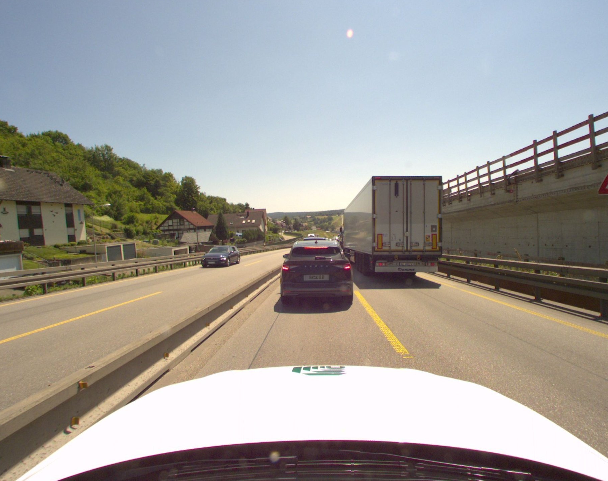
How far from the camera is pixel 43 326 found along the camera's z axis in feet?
22.3

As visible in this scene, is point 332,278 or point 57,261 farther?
point 57,261

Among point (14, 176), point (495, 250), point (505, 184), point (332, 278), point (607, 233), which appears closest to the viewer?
point (332, 278)

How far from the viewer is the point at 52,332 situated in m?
6.25

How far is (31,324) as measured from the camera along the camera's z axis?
6.99 m

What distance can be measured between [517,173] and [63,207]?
172ft

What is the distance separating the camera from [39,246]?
41.7 m

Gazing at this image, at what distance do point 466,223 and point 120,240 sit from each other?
1995 inches

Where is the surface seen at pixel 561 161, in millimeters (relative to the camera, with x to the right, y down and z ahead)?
(9470, -2848, 11627)

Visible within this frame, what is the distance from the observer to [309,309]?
24.6 ft

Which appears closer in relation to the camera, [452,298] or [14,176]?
[452,298]

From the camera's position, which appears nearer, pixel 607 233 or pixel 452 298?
pixel 452 298

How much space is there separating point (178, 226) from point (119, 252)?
35.3 metres

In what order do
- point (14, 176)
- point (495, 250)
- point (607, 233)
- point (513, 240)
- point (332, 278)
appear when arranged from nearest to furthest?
point (332, 278) → point (607, 233) → point (513, 240) → point (495, 250) → point (14, 176)

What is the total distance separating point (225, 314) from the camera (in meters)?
6.56

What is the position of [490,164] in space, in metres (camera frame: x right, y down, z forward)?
(9.53, -3.81, 16.27)

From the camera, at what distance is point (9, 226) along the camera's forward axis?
3832cm

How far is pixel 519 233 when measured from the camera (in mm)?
16153

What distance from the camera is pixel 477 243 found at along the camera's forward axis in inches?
811

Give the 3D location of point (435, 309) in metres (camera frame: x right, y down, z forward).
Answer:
(2.95, 1.51, 7.11)

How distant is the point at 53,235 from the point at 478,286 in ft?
166

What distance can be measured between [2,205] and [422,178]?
46.1 m

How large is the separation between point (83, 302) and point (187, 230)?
234 feet
